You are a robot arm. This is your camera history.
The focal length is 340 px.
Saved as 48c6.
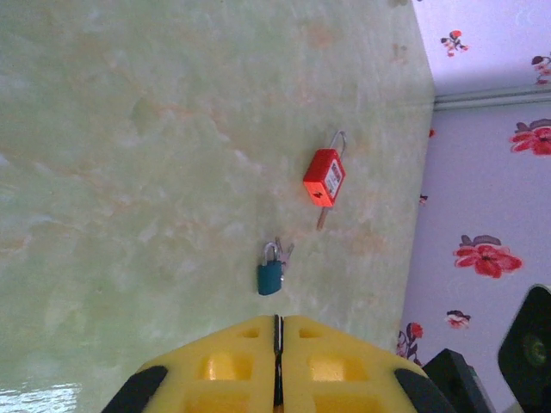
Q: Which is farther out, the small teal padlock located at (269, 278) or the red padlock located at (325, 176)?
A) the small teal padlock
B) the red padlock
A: B
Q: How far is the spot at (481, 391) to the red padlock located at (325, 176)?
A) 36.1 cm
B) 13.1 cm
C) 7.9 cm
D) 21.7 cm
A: D
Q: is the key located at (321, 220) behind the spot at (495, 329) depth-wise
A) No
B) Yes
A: A
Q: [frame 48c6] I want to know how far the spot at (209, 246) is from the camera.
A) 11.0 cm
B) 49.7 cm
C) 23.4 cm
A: C
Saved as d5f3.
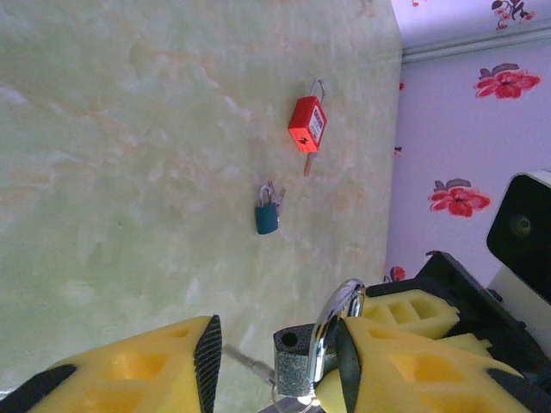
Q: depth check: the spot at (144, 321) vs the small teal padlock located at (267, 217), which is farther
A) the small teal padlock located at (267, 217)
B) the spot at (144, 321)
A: A
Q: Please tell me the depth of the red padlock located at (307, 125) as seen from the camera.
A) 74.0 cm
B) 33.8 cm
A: B
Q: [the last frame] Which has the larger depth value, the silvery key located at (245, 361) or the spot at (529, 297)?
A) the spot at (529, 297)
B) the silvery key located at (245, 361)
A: B
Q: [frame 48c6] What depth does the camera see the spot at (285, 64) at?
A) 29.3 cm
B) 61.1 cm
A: A
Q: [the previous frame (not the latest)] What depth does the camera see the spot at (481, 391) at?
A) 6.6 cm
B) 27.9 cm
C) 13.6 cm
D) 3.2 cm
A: C
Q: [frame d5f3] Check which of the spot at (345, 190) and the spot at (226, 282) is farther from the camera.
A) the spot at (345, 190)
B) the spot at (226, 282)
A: A
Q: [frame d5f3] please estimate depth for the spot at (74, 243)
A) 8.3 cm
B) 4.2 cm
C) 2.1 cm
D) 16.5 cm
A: D
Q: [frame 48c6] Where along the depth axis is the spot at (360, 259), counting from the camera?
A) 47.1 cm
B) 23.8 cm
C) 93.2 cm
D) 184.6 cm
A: A
